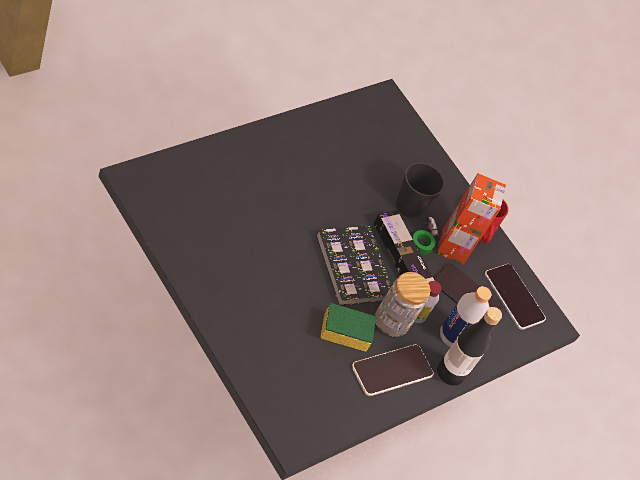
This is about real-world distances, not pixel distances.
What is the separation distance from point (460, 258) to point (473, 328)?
0.32 metres

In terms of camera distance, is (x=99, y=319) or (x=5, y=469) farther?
(x=99, y=319)

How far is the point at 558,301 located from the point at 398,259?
108.6 centimetres

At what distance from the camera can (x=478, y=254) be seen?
116.52 inches

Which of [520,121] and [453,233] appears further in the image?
[520,121]

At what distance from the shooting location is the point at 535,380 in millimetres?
3637

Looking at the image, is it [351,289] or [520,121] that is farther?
[520,121]

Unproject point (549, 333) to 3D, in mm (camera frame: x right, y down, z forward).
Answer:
(485, 198, 2893)

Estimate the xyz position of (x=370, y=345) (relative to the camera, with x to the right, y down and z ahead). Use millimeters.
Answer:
(101, 212, 2745)

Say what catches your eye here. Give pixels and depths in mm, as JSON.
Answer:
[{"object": "phone", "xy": [392, 370], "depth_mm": 2716}, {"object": "sponge", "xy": [348, 327], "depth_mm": 2704}]

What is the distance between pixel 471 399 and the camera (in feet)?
11.63

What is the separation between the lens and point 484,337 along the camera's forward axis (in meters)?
2.62

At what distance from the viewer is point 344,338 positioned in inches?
106.48

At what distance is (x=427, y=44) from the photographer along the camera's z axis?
4246 mm

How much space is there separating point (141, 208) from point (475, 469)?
1.18 meters

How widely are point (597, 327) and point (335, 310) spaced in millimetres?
1315

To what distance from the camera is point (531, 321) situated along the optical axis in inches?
113.64

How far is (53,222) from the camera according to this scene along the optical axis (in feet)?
11.43
